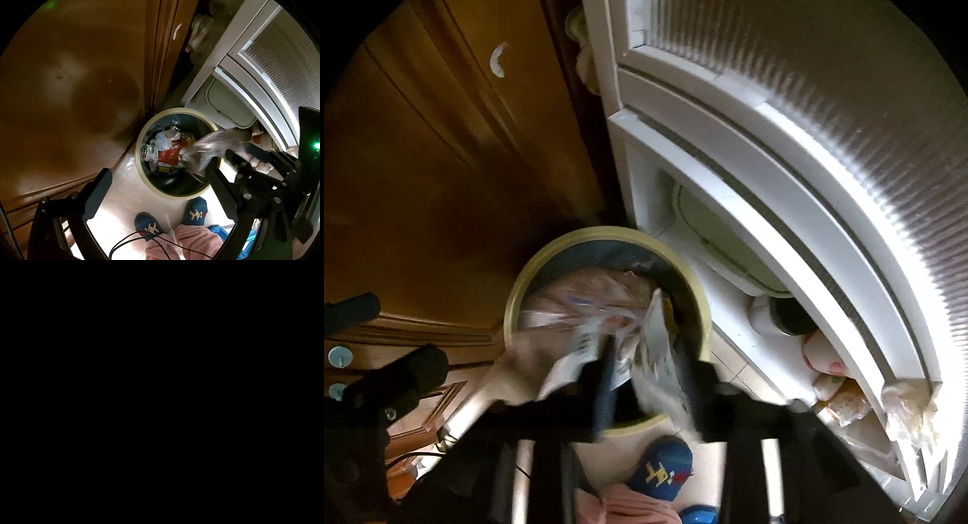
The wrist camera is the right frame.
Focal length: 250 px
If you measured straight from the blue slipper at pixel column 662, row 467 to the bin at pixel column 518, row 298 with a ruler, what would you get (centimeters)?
approx 39.2 cm
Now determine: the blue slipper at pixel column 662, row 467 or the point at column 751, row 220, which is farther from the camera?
The blue slipper at pixel column 662, row 467, I'd say.
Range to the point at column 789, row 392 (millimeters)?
Maybe 346 mm.
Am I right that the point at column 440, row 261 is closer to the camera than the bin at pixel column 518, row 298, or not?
yes
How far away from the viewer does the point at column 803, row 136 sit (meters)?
Somewhere near 0.061 m.
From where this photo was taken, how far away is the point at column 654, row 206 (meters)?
0.289 m from the camera.
